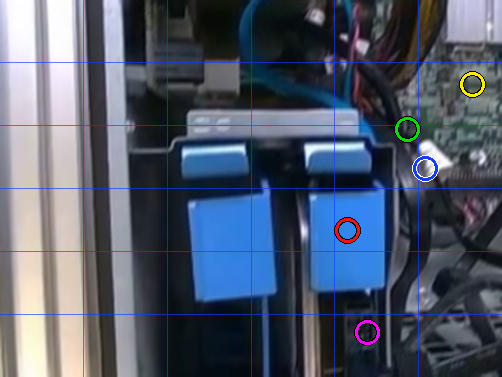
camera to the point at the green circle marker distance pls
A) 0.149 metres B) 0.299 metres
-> B
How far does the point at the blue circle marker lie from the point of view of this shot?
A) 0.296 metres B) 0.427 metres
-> A
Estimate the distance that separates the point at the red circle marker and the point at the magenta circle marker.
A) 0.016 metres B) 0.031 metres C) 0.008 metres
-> B
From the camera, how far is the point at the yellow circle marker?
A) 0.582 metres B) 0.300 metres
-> B
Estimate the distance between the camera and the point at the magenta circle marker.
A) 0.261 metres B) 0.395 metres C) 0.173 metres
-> C
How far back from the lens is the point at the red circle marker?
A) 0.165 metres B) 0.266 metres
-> A
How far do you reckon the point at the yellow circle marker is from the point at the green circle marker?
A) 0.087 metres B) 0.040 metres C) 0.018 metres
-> B
